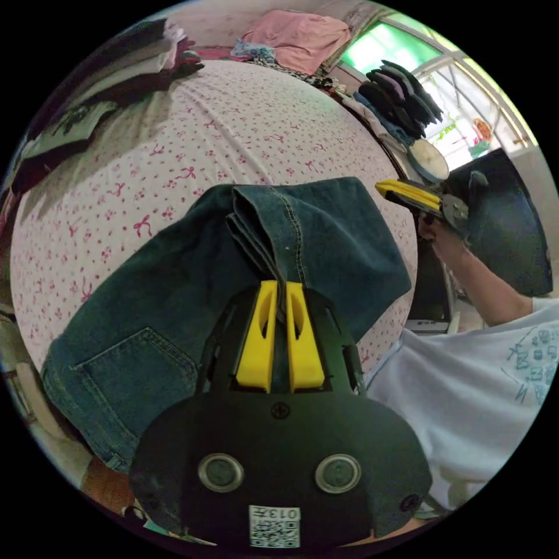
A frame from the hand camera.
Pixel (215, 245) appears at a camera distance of 20.6 centimetres.
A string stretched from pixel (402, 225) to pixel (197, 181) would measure 60.2 centimetres.
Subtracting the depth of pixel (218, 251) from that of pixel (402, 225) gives 24.6 centimetres.
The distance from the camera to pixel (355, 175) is 38.8 centimetres.
